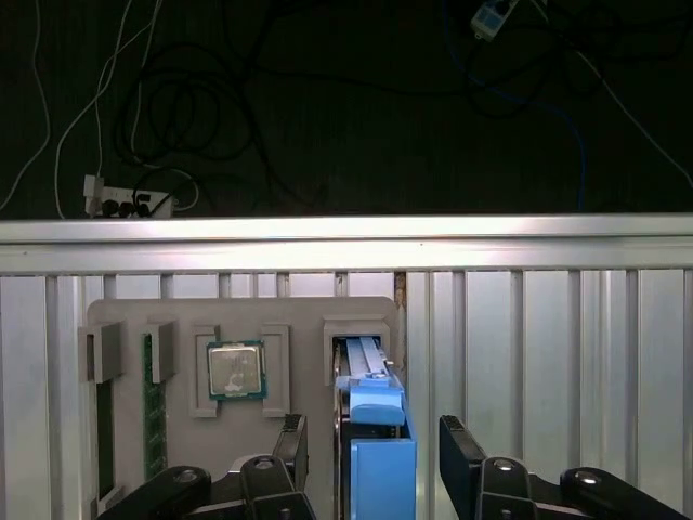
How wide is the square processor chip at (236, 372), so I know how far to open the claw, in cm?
4 cm

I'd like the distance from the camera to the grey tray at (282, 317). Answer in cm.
28 cm

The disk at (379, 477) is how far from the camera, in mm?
132 mm

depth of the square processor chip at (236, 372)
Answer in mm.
270 mm

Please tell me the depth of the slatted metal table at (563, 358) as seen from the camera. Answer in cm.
29 cm

